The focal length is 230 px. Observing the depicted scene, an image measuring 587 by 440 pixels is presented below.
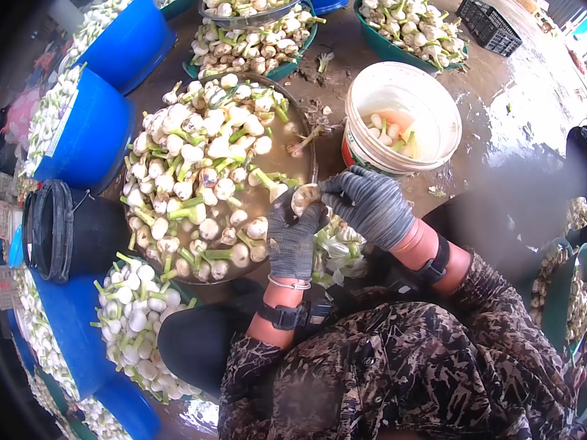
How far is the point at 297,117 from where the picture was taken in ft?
1.814

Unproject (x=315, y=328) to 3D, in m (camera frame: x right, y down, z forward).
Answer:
(0.031, 0.163, 0.311)

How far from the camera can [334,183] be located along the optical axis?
28.7 centimetres

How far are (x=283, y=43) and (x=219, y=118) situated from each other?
0.391m

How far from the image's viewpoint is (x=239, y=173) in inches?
21.41

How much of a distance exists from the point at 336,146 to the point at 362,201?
0.521 meters

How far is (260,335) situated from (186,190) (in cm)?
37.0

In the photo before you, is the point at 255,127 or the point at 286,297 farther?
the point at 255,127

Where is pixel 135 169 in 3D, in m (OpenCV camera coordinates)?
(-0.433, -0.138, 0.493)

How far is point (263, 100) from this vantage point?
1.752 feet

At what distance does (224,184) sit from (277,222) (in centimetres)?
25.3

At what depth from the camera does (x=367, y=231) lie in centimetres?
27.3

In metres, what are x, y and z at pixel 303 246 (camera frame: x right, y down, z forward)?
(0.014, 0.037, 0.306)

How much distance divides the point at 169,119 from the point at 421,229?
52.1cm

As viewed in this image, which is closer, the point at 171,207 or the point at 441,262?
the point at 441,262

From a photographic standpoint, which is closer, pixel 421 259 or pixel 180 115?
pixel 421 259

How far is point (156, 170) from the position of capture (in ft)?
1.621

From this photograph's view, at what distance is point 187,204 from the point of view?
0.497 metres

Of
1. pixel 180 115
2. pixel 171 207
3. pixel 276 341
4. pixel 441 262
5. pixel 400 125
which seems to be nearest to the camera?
pixel 441 262

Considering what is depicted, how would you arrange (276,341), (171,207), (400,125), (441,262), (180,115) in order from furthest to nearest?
1. (400,125)
2. (171,207)
3. (180,115)
4. (276,341)
5. (441,262)

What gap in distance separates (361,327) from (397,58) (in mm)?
901

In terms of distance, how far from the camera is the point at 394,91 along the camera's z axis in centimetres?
53.1

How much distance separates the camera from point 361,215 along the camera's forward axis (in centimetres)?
26.8
